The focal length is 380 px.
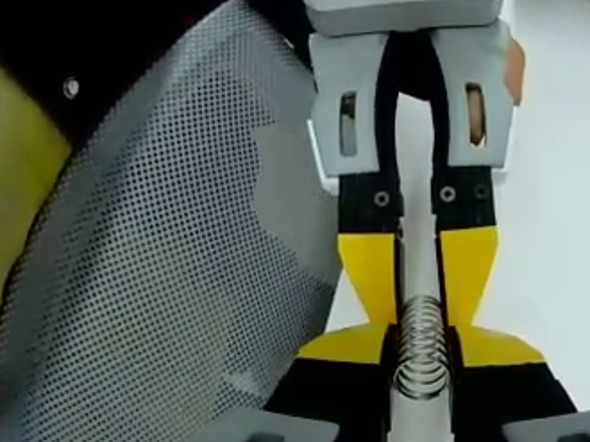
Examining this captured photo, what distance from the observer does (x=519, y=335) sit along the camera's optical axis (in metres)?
0.202

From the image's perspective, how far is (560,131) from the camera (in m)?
0.251

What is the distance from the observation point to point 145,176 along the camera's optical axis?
0.219 meters

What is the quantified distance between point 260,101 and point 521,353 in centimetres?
22.8

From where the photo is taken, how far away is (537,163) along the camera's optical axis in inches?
9.78

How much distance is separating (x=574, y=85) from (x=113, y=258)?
0.398 m

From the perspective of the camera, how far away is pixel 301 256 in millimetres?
292

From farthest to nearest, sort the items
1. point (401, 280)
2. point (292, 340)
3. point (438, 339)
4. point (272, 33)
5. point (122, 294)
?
point (292, 340) > point (272, 33) > point (122, 294) > point (401, 280) > point (438, 339)

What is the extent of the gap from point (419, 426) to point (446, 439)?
1.8cm

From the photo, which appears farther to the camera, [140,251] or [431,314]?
[140,251]

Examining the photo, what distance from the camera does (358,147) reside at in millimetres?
137

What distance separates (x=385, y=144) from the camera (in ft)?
0.467

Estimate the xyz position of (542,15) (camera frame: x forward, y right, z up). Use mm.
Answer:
(322, 276, 239)

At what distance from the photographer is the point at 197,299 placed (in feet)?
0.798

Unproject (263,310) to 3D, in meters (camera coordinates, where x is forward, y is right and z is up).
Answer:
(0.275, -0.025, -0.065)

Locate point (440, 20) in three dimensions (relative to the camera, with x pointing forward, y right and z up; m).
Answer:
(0.122, 0.052, 0.077)

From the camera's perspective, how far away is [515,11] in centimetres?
34.1

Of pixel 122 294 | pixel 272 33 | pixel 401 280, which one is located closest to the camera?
pixel 401 280

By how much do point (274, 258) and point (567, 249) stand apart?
20.9 centimetres

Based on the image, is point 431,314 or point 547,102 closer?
point 431,314

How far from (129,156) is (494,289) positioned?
0.243 meters

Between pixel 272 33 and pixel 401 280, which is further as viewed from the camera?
pixel 272 33

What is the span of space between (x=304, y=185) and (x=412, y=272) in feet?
0.338
